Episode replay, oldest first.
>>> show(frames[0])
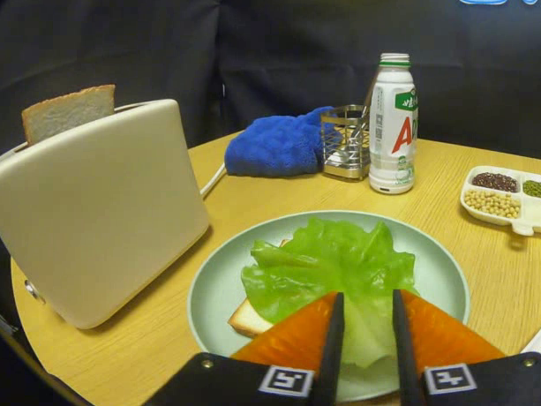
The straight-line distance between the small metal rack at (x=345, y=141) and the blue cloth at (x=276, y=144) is 10.8cm.
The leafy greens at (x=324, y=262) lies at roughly 18.3cm from the camera.
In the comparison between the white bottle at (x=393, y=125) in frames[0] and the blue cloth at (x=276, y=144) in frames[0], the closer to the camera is the white bottle.
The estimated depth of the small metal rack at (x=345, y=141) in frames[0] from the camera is 40.5cm.
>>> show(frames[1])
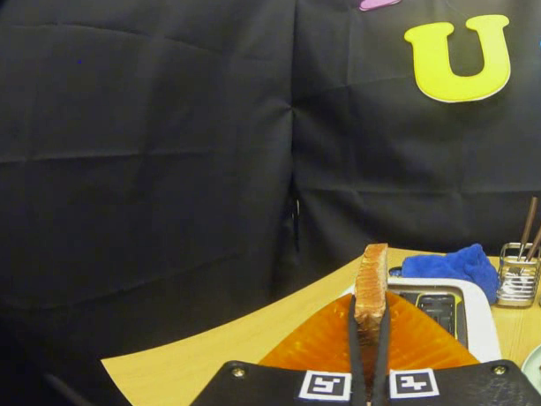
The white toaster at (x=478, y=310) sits 15.4cm from the camera.
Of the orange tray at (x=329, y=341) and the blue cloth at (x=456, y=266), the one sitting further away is the blue cloth.
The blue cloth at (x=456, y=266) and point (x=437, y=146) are 44.4cm apart.
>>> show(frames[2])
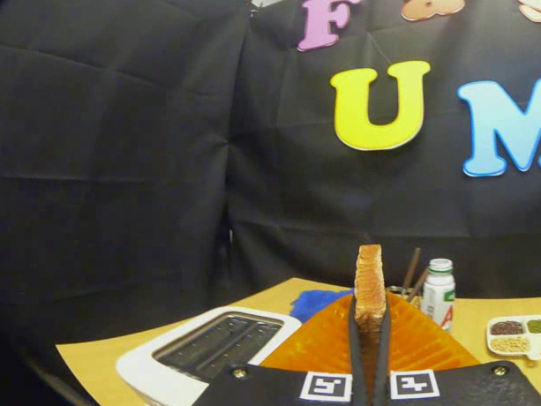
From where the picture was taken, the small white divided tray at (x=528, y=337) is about 31.0cm away.
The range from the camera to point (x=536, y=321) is 34.4cm.
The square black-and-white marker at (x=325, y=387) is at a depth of 6.4cm.
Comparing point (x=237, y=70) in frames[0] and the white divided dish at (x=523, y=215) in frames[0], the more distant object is point (x=237, y=70) in frames[0].
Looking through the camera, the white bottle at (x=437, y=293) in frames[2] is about 38.5cm away.
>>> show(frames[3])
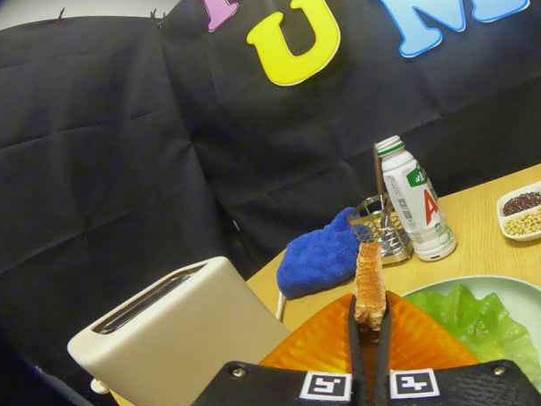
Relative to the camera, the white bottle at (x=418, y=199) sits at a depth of 34.2cm.
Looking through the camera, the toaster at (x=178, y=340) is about 18.7cm away.
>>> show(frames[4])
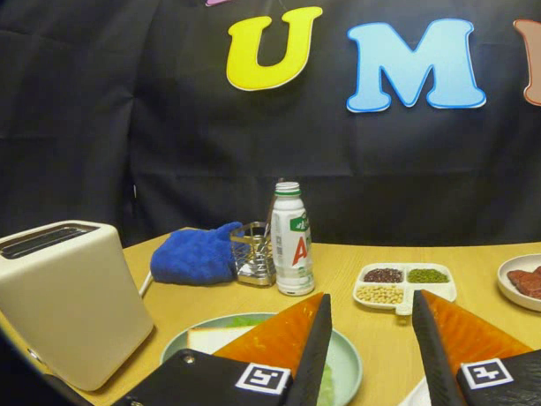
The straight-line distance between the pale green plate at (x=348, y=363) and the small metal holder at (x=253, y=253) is 28.8cm.
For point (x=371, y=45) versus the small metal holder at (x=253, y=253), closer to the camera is the small metal holder at (x=253, y=253).
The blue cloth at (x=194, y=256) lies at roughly 50.4cm from the camera.
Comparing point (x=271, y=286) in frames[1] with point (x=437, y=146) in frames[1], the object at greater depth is point (x=271, y=286) in frames[1].
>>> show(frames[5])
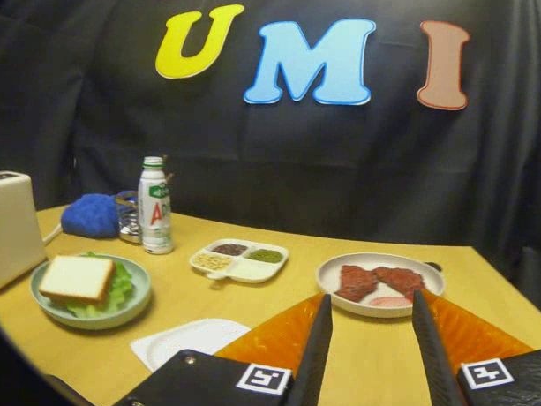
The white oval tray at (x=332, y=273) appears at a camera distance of 48.1cm.
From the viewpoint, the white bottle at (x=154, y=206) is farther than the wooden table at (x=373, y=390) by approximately 32.7cm.
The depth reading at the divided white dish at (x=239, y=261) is 52.5cm.
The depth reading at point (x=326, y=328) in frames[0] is 11.2cm.
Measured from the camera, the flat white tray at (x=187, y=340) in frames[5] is 29.2cm away.
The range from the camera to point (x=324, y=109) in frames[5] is 73.0cm.
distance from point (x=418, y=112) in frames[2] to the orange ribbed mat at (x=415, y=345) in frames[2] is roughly 80.4cm
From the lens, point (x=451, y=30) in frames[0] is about 43.2cm away.
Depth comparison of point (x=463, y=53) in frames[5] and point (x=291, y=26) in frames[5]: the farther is point (x=291, y=26) in frames[5].
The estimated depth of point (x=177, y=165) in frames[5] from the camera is 91.0cm.
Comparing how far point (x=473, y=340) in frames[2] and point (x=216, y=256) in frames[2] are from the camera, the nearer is point (x=473, y=340) in frames[2].
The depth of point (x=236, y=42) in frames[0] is 90.9cm.
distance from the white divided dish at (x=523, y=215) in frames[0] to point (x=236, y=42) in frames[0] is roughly 105.6cm
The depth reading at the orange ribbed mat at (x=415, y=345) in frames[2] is 8.3cm.
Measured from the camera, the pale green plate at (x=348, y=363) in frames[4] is 24.7cm away.
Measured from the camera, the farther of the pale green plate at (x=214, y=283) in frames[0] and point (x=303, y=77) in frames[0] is point (x=303, y=77) in frames[0].
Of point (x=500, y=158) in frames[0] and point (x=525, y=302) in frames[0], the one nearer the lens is point (x=525, y=302) in frames[0].
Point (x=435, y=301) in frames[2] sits 38.7cm from the camera.
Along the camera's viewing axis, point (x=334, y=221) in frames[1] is 99.9cm out.
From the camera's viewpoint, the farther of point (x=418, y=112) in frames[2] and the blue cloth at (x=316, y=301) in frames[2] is point (x=418, y=112) in frames[2].
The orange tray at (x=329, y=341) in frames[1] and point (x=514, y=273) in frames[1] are 46.0cm apart.
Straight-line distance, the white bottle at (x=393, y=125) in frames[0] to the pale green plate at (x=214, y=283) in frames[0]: 28.5cm.
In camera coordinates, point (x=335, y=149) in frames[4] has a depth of 73.1cm.
